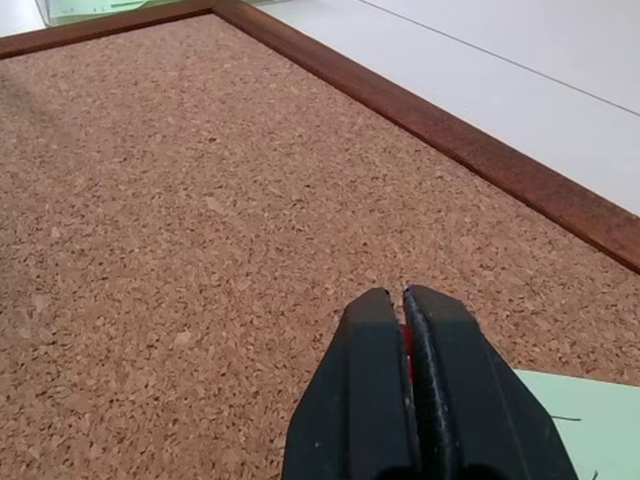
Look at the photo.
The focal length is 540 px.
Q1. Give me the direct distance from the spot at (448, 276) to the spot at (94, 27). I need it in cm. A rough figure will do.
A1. 21 centimeters

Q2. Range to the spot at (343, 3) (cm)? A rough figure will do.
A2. 32 centimeters

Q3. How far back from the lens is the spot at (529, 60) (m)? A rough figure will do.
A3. 0.25 meters

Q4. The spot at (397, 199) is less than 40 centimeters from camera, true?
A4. yes

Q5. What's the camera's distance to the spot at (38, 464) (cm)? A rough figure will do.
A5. 9 centimeters

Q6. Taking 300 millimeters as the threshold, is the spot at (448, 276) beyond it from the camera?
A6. no

